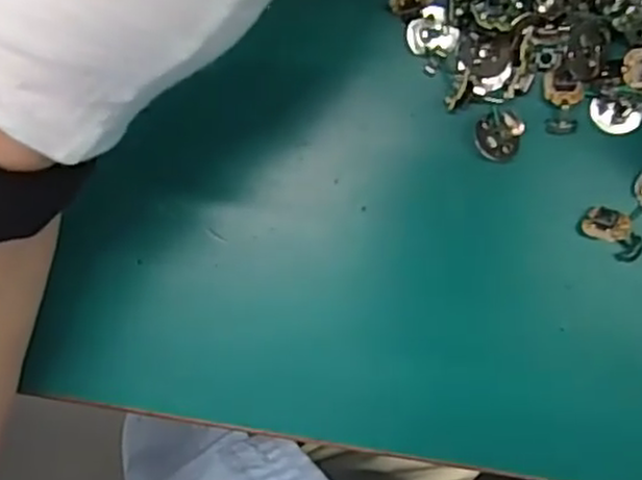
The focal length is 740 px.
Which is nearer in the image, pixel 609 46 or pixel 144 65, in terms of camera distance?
pixel 144 65

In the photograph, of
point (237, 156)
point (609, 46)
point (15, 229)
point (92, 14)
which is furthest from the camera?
point (237, 156)

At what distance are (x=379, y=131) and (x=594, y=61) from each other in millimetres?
94

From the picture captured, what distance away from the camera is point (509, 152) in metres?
0.22

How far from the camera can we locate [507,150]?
0.733 ft

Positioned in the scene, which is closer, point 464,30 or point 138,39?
point 138,39

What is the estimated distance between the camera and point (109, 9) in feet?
0.43

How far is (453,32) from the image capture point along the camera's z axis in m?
0.23

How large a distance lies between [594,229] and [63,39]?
15.5cm

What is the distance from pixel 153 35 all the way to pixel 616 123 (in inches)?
5.77

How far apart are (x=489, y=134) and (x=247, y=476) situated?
0.549 feet

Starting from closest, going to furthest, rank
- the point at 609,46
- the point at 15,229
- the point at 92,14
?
1. the point at 92,14
2. the point at 15,229
3. the point at 609,46

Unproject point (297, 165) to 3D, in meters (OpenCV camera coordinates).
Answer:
(-0.009, -0.029, 0.290)

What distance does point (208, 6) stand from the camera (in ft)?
0.45

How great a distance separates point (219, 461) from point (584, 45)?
0.21m

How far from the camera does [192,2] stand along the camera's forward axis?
0.14 m

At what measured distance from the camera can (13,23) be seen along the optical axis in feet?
0.44

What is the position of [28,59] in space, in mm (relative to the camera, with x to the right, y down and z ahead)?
(-53, -33, 136)

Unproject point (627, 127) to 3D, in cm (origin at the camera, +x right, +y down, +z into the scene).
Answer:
(9.2, -3.4, 22.0)

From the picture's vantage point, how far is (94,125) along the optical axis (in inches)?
5.89

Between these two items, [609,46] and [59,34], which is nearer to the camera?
[59,34]

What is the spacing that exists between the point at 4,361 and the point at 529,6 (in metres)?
0.18

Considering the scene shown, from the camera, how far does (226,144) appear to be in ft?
0.89
